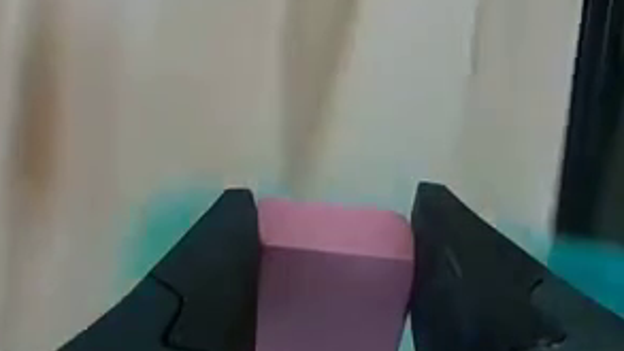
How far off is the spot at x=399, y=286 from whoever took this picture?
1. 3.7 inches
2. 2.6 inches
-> 1. 3.7 inches
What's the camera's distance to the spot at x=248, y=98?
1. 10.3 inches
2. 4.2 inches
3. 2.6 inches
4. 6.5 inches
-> 1. 10.3 inches
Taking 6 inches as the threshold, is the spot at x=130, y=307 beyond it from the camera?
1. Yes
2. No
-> 2. No
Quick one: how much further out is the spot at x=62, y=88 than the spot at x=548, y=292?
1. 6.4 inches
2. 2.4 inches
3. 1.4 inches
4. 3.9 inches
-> 1. 6.4 inches
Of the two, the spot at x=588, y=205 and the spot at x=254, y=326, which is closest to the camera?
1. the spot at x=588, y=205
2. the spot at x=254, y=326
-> 2. the spot at x=254, y=326
